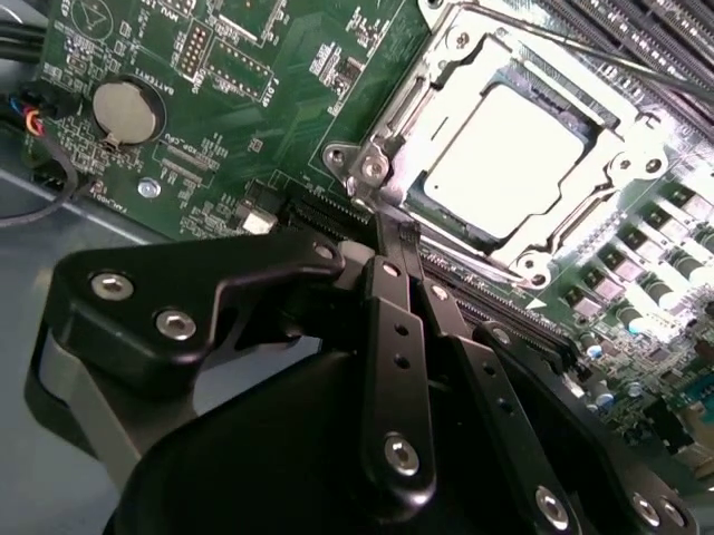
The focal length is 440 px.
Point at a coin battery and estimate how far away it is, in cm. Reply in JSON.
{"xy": [126, 113], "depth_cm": 14.1}
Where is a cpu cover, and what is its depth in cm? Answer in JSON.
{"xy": [630, 151], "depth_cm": 14.4}
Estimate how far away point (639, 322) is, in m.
0.18
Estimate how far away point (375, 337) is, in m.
0.09
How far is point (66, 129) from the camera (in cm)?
15.1
